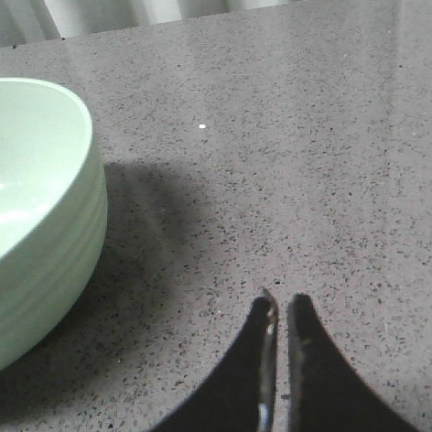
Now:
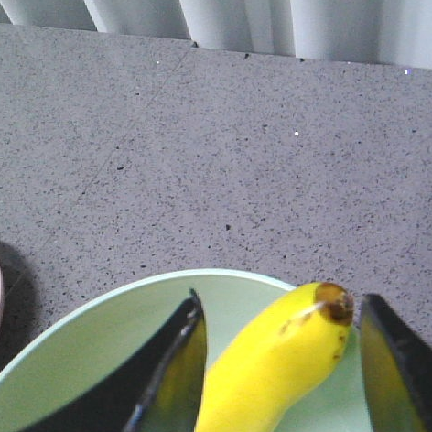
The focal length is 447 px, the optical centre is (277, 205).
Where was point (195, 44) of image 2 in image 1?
out of view
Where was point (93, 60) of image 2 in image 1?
out of view
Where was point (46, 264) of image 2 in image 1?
out of view
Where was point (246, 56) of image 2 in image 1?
[15, 44]
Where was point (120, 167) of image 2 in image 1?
out of view
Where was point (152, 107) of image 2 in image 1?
out of view
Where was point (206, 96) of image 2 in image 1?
out of view
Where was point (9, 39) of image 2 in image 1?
out of view
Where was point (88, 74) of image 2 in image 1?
out of view
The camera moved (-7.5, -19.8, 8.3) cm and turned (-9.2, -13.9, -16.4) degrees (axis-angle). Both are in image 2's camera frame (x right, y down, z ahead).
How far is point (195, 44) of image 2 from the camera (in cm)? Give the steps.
In image 1: out of view, so can't triangulate
Depth by eye ≈ 53.6 cm
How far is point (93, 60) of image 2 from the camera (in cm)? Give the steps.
In image 1: out of view, so can't triangulate
Depth by eye ≈ 53.6 cm
